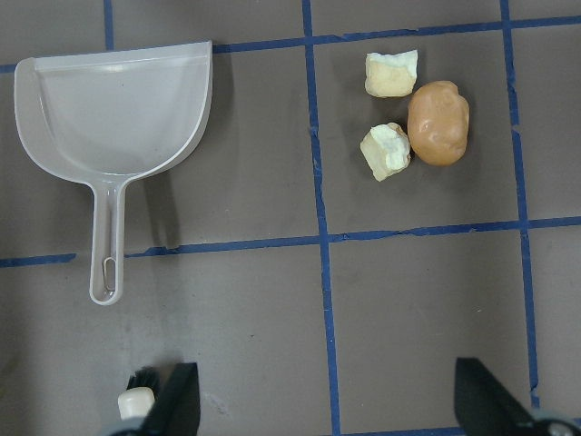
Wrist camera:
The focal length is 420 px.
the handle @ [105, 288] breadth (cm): 3.1
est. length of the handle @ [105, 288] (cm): 13.0
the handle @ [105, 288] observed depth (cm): 43.4
